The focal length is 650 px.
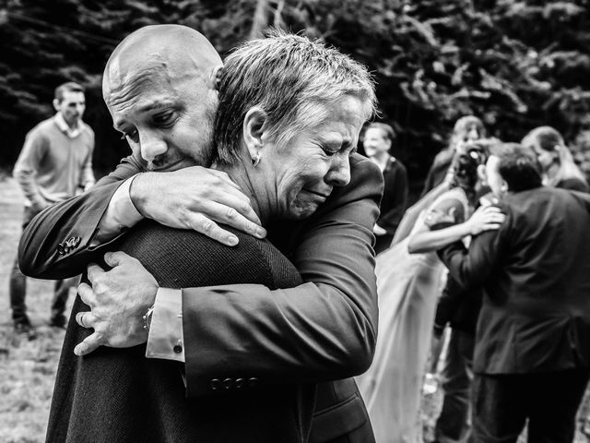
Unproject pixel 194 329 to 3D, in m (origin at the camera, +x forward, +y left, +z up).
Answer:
(1.10, 0.17, -0.18)

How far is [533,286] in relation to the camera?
3.34m

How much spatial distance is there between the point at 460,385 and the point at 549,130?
6.34ft

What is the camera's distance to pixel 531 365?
10.9 ft

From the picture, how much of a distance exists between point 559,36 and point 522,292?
1464 centimetres

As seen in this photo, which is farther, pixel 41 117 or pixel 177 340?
pixel 41 117

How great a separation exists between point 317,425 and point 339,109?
693 millimetres

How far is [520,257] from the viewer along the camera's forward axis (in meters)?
3.33

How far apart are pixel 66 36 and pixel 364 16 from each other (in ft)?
21.8

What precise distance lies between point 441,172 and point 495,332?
3.18 metres

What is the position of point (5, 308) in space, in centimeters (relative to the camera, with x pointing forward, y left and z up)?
(684, 306, -92)

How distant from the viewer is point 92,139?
7078mm

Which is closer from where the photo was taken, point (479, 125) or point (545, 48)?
point (479, 125)

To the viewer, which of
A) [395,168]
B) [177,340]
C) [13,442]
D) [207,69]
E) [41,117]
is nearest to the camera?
[177,340]

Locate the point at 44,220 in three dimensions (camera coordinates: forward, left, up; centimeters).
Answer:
(143, 55, 0)

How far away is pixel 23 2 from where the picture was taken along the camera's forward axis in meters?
14.4

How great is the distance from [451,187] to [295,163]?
3.22m

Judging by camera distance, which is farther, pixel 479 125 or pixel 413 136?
pixel 413 136

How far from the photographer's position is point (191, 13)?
45.8 ft

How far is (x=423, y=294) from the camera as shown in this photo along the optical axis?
13.6ft

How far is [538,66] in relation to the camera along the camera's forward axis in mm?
15375

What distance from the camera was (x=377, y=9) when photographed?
13.8 meters

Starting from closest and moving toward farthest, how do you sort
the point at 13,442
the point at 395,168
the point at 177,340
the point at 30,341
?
1. the point at 177,340
2. the point at 13,442
3. the point at 30,341
4. the point at 395,168
